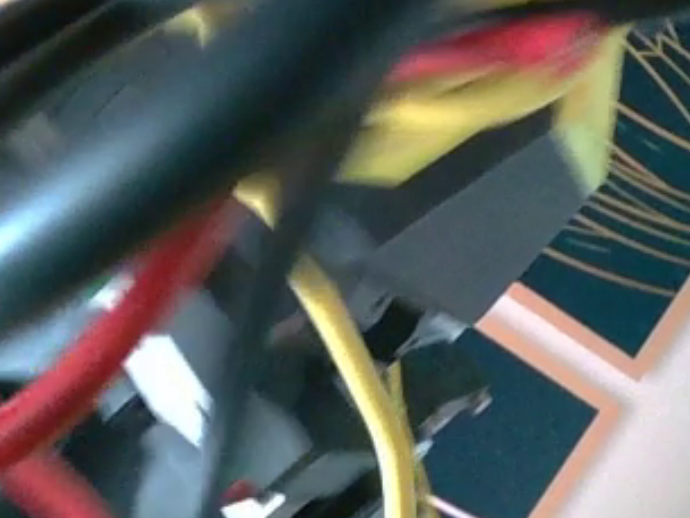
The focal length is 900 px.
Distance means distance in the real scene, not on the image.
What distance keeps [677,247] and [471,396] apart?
0.442 m

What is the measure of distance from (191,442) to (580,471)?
525 millimetres

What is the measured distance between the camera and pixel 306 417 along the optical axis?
0.376 feet

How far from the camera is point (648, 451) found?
1.960 feet

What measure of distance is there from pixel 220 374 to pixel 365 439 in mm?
25

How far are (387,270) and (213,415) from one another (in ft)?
0.105

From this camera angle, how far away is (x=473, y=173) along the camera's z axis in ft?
0.400

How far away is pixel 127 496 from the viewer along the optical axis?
135 mm

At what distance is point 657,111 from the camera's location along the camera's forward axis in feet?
2.026

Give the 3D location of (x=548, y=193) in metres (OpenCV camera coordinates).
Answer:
(0.032, -0.010, 0.140)

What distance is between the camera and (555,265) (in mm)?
614

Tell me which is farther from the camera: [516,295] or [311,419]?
[516,295]

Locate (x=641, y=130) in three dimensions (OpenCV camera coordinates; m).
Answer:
(0.207, -0.090, 0.617)

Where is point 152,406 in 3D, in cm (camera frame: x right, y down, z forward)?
(-2.6, 2.0, 12.4)

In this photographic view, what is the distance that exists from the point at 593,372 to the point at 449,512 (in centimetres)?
13.8

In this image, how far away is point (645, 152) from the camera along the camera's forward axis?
0.616 meters

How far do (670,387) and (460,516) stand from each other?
0.555 ft

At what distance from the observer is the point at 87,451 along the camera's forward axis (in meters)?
0.132

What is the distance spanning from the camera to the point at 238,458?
0.368 ft
